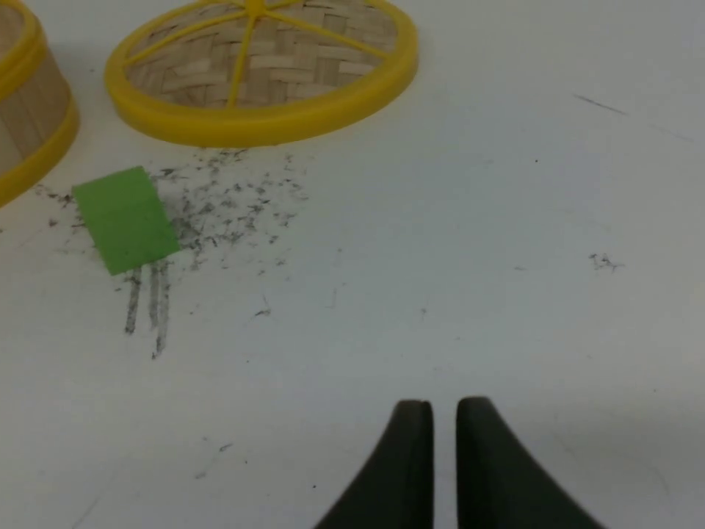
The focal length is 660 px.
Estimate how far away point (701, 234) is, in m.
0.291
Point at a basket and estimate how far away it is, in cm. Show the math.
Position in the image: (239, 74)
Endpoints: (106, 73), (414, 73)
Span in pixels = 414 − 106 = 308 px
Actual span ≈ 18.1 cm
Distance = focal length × actual span ÷ span in pixels = 660 × 18.1 ÷ 308 = 38.8 cm
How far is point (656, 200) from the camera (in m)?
0.309
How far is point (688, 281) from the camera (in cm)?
27.2
